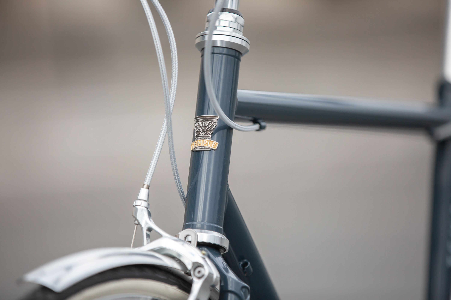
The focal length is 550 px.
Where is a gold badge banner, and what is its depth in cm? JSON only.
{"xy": [204, 145], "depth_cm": 51.3}
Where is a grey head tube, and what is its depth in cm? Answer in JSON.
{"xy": [218, 158], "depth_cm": 51.2}
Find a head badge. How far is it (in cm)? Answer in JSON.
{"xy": [204, 133], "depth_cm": 51.7}
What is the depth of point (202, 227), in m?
0.49
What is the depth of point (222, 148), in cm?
51.7
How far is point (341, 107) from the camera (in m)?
0.68
